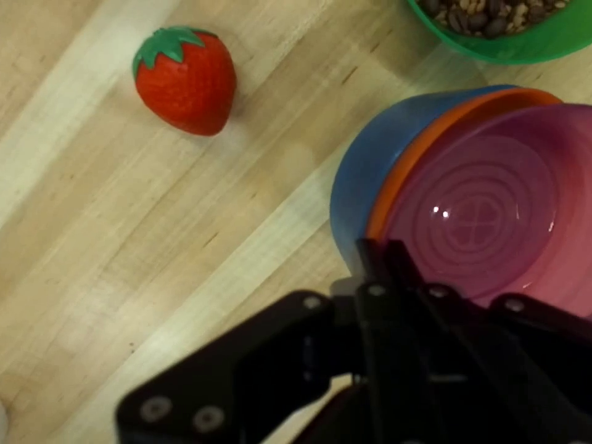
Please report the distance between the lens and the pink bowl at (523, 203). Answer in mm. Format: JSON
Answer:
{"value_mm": 211}
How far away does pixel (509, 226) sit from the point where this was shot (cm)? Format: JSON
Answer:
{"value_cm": 21.7}
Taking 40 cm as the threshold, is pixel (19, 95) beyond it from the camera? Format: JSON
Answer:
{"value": false}
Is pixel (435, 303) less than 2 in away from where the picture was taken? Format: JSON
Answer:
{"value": false}
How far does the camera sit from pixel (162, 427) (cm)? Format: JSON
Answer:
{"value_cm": 7.9}
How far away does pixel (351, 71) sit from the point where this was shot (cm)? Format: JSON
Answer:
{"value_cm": 23.4}
